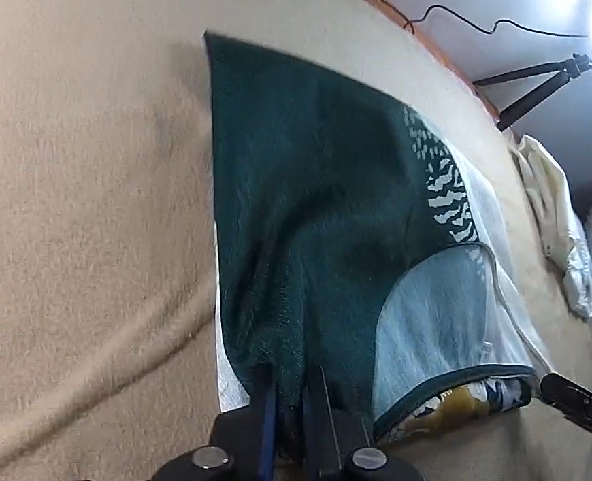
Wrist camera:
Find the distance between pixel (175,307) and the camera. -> Pixel (175,307) sits about 0.138 metres away.
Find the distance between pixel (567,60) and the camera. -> Pixel (567,60) sits about 0.530 metres away.
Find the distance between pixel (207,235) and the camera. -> Pixel (207,235) sits about 0.159 metres away.
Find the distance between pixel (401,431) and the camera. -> Pixel (401,431) sits about 0.162 metres away.
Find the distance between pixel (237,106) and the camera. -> Pixel (237,106) sits about 0.188 metres away.
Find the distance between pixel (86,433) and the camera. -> Pixel (86,433) sits about 0.101 metres away.
